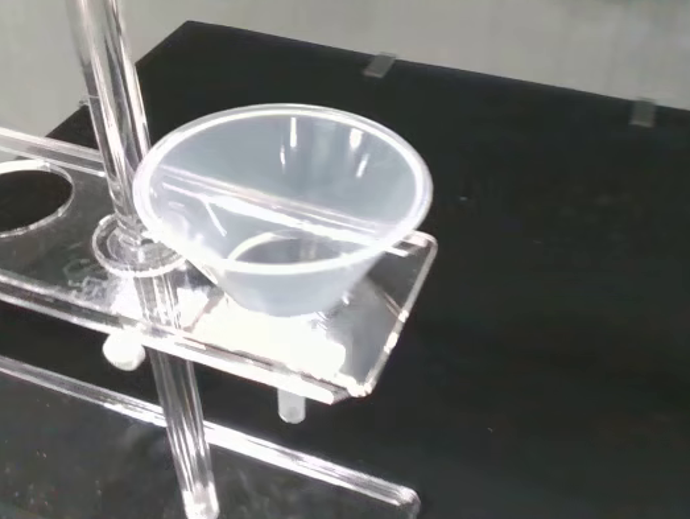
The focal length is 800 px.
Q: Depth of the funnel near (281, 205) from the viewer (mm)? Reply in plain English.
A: The depth of the funnel near (281, 205) is 291 millimeters.
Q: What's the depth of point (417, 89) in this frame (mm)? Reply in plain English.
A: Point (417, 89) appears at a camera distance of 726 millimeters.
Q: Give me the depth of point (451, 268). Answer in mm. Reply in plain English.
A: The distance from the camera to point (451, 268) is 549 millimeters.
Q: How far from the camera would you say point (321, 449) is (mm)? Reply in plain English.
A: The range from the camera to point (321, 449) is 441 millimeters.
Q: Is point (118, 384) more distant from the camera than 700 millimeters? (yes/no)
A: no
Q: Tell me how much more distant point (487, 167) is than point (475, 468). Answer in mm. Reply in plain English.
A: With point (475, 468) set to zero depth, point (487, 167) sits at 205 millimeters.
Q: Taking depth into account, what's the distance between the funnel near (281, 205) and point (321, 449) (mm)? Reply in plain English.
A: The distance separating the funnel near (281, 205) and point (321, 449) is roughly 194 millimeters.
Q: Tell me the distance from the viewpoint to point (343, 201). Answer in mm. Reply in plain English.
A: In camera coordinates, point (343, 201) has a depth of 283 millimeters.
